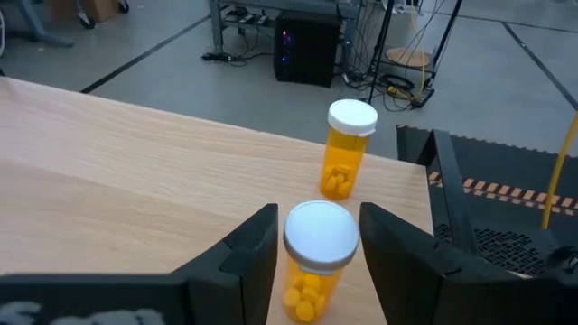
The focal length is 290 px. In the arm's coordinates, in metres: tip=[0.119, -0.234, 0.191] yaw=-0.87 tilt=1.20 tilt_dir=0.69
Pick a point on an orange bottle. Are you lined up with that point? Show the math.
Orange bottle: pixel (316, 257)
Going straight down, the gripper lands at: (305, 284)
Error right in the image ~ -0.004 m
Error up in the image ~ -0.024 m, after correcting for the viewing angle (in raw pixels, the point is above the landing spot)
Image right, in the arm's axes = (cos(yaw), sin(yaw)) = (cos(-0.87), sin(-0.87)) = (0.645, -0.764)
Image up, in the arm's axes = (-sin(yaw), cos(yaw)) = (0.764, 0.645)
Move = error right * image right + error up * image up = -0.004 * (0.645, -0.764) + (-0.024) * (0.764, 0.645) = (-0.021, -0.012) m
Target = tip + move = (0.119, -0.234) + (-0.021, -0.012) = (0.098, -0.246) m
Length of the move = sqrt((-0.021)**2 + (-0.012)**2) = 0.024 m
Lined up (within 0.02 m)? 0.024 >= 0.02, so no
